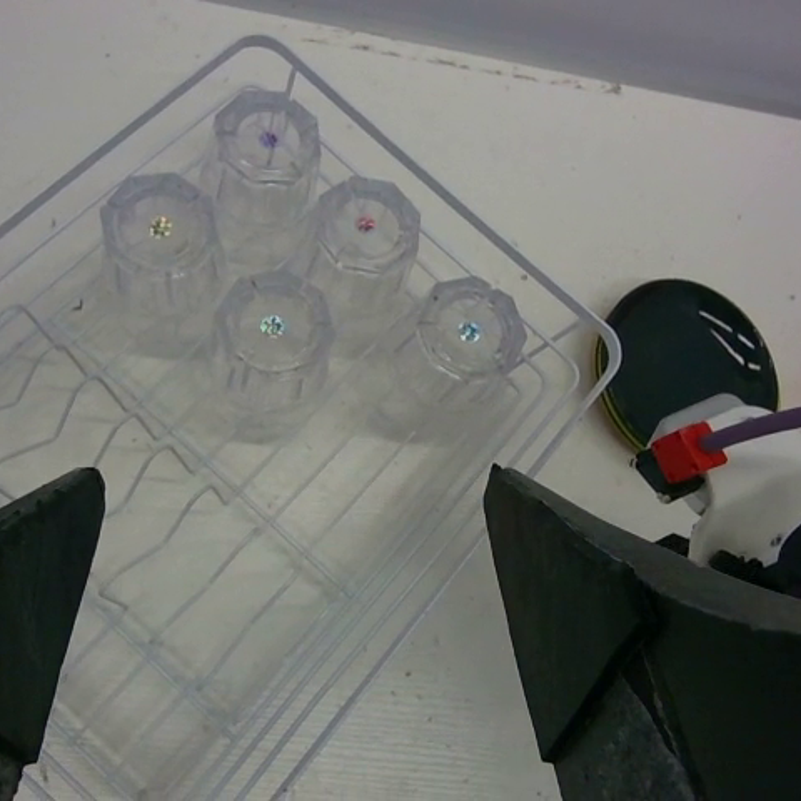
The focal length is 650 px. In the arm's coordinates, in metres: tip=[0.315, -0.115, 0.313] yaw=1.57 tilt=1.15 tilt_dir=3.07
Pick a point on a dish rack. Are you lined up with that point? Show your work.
Dish rack: pixel (264, 574)
Where the gripper would land, going straight down: (238, 575)
Error right in the picture ≈ 0.018 m
Error up in the picture ≈ 0.001 m
Picture right, in the arm's axes = (cos(yaw), sin(yaw)) = (cos(1.57), sin(1.57)) = (0.001, 1.000)
Picture up, in the arm's axes = (-sin(yaw), cos(yaw)) = (-1.000, 0.001)
Move = error right * picture right + error up * picture up = 0.018 * (0.001, 1.000) + 0.001 * (-1.000, 0.001) = (-0.001, 0.018) m
New position = tip + move = (0.315, -0.115) + (-0.001, 0.018) = (0.314, -0.097) m
Distance to move = sqrt((-0.001)^2 + 0.018^2) = 0.018 m
Lined up (within 0.02 m)? 0.018 < 0.02, so yes
